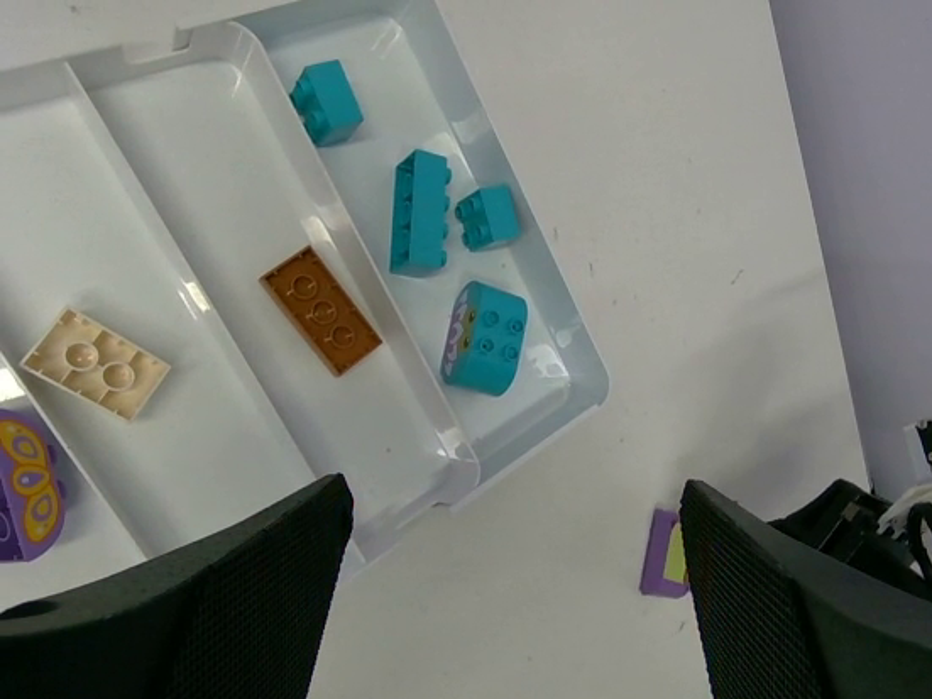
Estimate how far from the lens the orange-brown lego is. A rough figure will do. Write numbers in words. thirty-five centimetres
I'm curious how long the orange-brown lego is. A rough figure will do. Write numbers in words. six centimetres
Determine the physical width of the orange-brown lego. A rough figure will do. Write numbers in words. three centimetres
